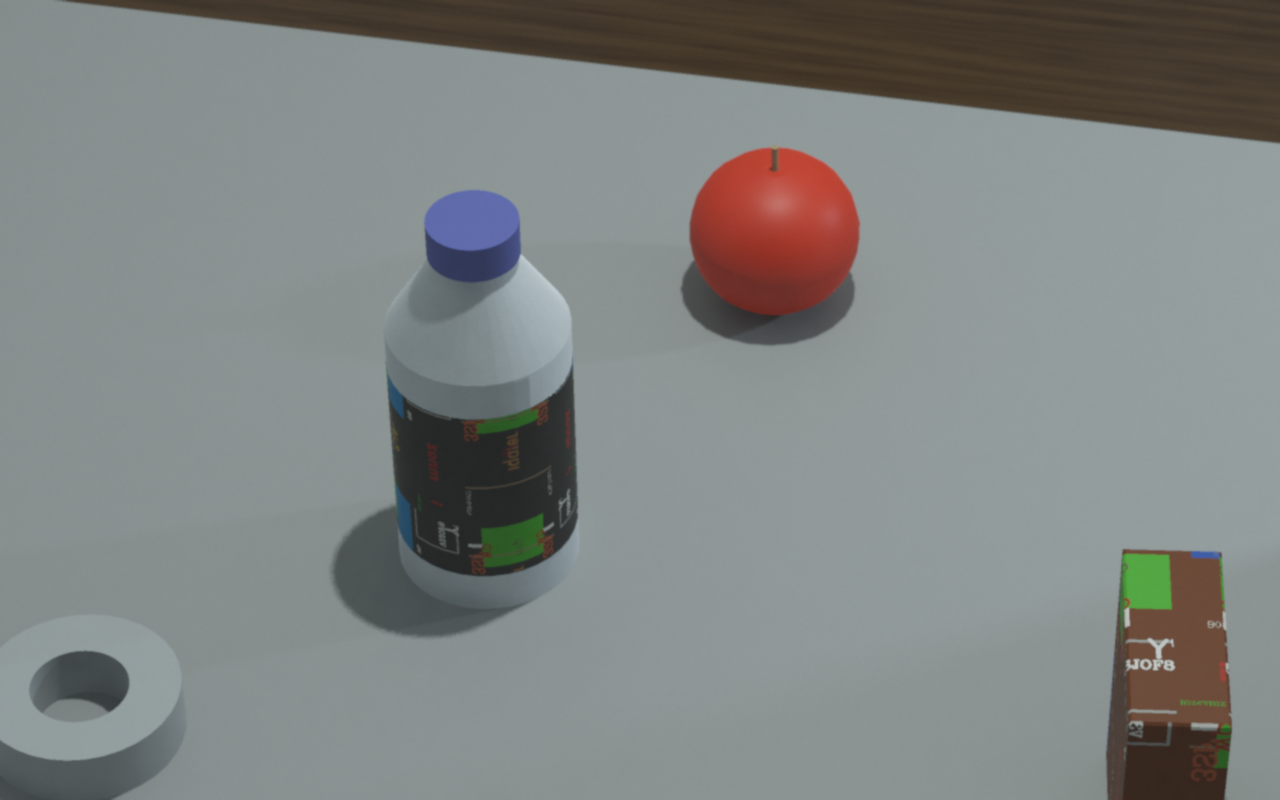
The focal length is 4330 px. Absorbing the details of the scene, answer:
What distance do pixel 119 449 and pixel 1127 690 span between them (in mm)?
396

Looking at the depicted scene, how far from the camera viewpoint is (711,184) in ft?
4.987

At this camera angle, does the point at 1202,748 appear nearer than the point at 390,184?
Yes

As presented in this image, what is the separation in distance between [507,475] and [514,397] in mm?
33

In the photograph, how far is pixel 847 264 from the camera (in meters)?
1.520

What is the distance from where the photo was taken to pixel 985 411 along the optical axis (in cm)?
150.0

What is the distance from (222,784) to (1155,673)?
30.3cm

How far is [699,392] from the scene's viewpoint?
150.9cm

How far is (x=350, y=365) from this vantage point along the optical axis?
1.523m

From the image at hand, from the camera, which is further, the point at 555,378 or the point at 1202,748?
the point at 555,378

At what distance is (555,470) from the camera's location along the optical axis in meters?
1.405

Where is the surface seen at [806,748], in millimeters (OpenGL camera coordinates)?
(53, -111, -1381)

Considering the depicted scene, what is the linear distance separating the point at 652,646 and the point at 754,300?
15.7 cm

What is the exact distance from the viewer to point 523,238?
1574mm

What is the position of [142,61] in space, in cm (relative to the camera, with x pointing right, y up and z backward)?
(-19.0, 13.0, -165.7)

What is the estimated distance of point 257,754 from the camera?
1383 millimetres

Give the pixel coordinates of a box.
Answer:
(1169, 679)
